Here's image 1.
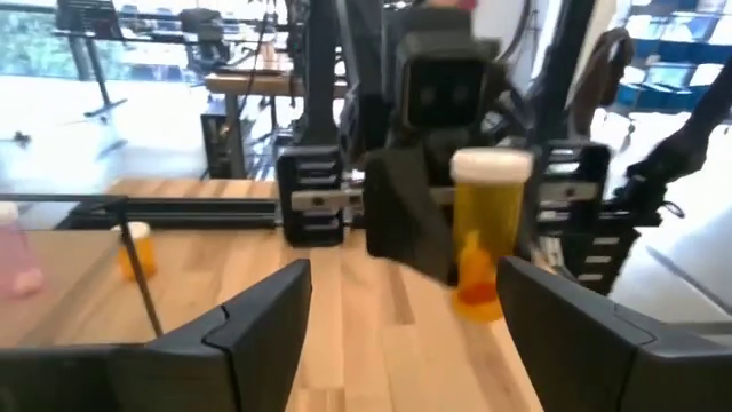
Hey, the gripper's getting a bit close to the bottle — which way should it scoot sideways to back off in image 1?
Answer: right
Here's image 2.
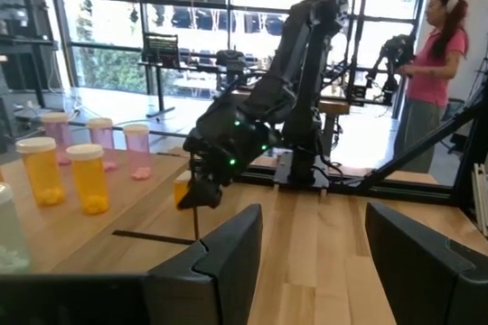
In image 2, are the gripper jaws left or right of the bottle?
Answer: right
